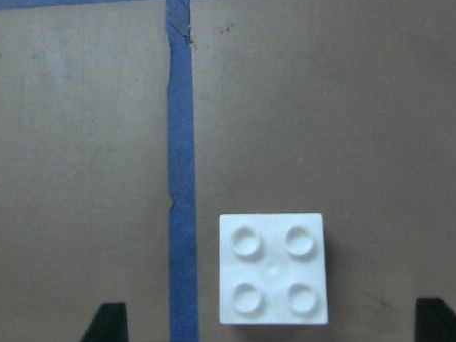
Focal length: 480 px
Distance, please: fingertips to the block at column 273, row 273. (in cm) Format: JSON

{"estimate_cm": 2.6}

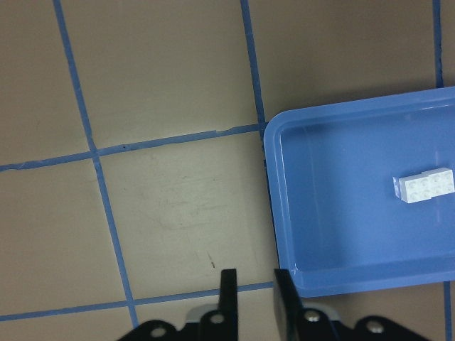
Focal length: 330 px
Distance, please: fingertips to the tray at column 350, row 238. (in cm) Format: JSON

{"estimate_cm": 36.2}

